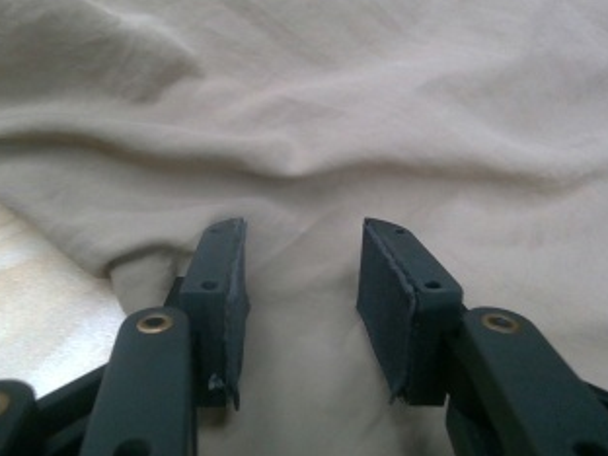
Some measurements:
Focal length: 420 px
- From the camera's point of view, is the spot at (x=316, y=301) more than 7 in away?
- no
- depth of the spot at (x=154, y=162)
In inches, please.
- roughly 3.9 in
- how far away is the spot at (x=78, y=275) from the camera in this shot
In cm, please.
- roughly 9.0 cm
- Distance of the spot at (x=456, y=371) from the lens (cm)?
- roughly 7.3 cm
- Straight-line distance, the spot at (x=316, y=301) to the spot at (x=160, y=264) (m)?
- roughly 0.036 m
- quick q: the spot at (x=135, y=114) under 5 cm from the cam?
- no
